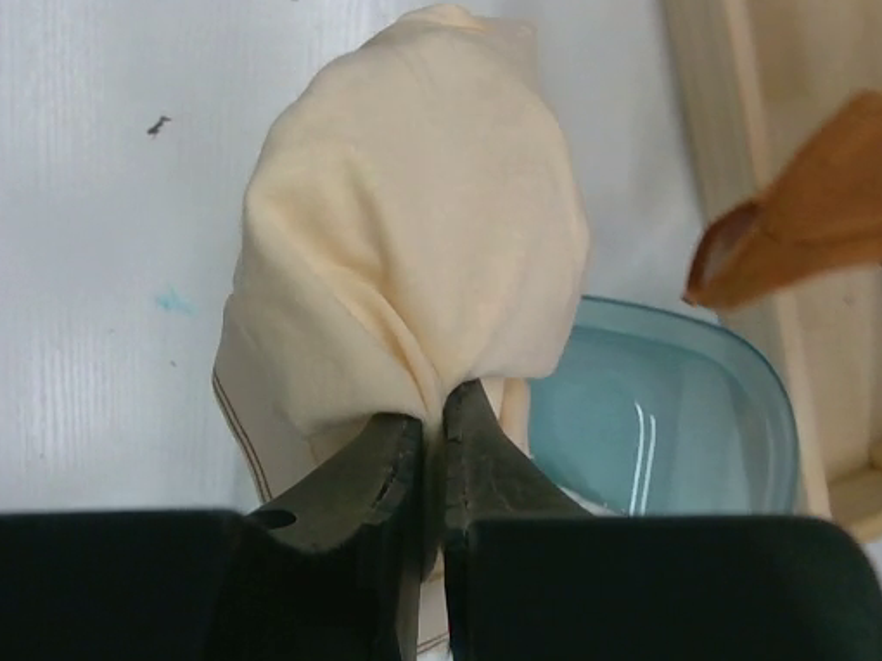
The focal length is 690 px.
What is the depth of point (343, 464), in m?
0.093
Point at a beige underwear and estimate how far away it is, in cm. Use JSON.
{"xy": [421, 260], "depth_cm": 13.0}
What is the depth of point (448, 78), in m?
0.152
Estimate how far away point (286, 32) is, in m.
0.343
